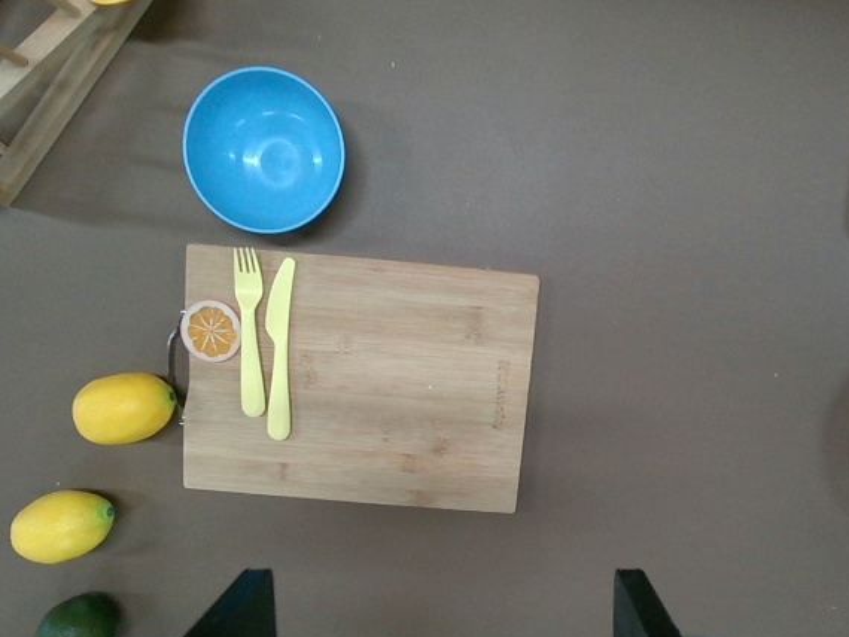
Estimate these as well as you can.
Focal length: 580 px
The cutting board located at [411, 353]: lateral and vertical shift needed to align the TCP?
left by 5.7 cm and up by 3.8 cm
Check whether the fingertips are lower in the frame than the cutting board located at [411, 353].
yes
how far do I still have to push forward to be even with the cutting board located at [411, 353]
39.2 cm
